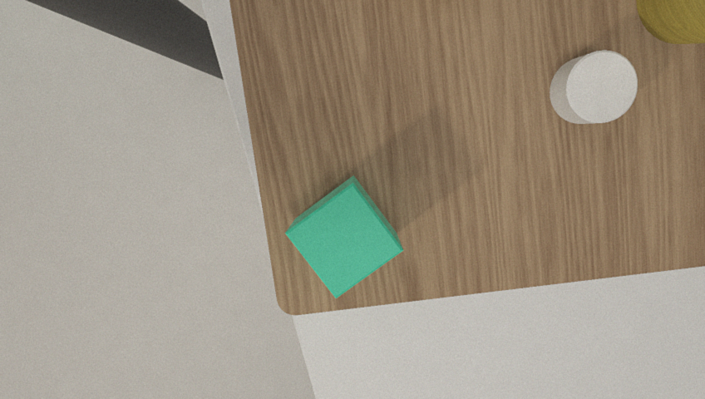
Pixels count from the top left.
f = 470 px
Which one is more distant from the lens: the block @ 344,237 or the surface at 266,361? surface at 266,361
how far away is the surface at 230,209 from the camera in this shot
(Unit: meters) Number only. 1.26
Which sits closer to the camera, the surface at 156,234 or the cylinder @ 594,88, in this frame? cylinder @ 594,88
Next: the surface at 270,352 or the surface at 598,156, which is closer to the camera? surface at 598,156
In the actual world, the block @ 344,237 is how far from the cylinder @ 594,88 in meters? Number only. 0.19
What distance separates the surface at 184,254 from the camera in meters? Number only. 1.28
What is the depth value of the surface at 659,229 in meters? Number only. 0.34
